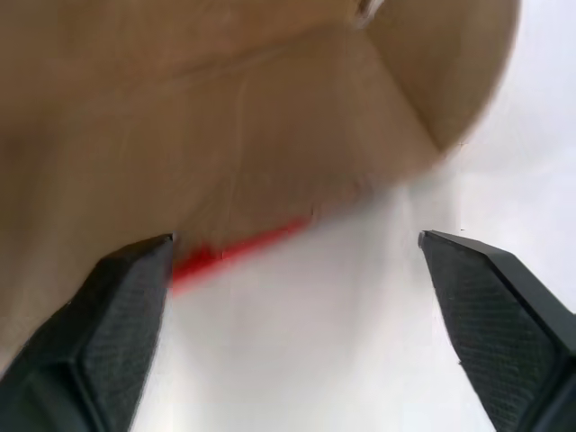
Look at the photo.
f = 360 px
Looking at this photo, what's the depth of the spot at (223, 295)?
about 107mm
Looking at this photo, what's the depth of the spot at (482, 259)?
about 74mm
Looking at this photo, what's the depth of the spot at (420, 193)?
about 118mm
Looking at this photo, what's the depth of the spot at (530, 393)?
about 60mm
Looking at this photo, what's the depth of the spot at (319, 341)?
about 106mm
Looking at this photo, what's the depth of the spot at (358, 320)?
about 108mm
